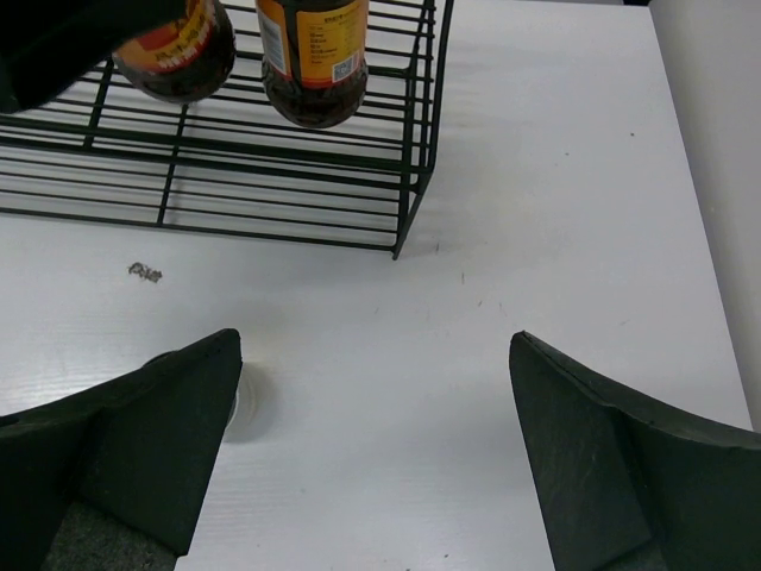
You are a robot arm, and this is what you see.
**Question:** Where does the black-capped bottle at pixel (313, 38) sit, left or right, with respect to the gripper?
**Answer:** left

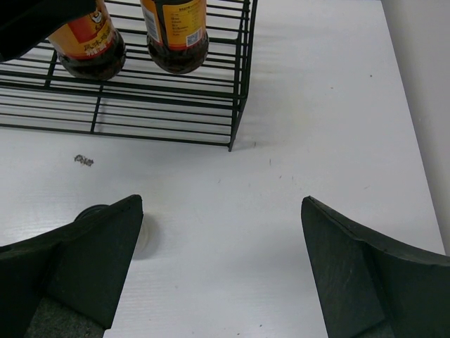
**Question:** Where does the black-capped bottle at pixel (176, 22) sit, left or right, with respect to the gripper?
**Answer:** left

